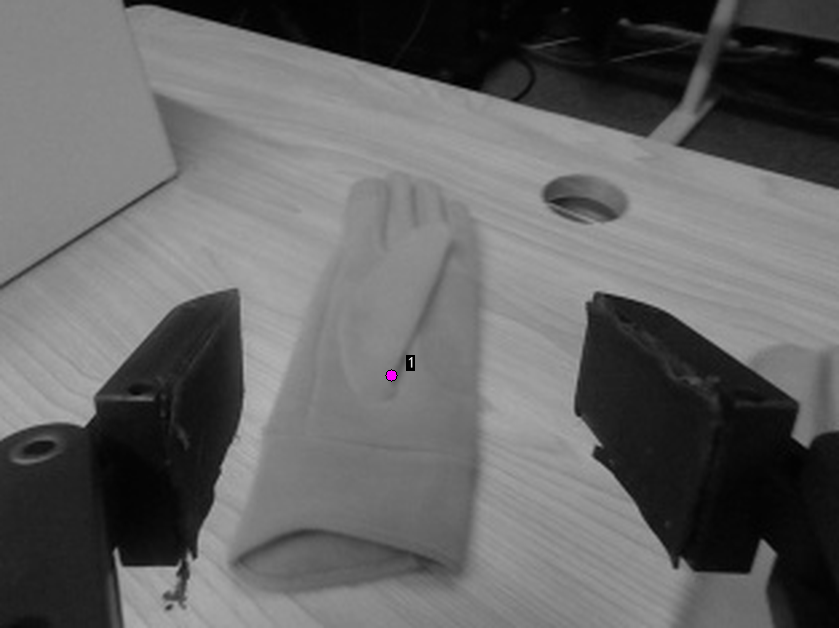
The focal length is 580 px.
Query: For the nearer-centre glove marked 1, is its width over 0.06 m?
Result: Yes
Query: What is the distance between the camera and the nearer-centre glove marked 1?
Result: About 0.270 m
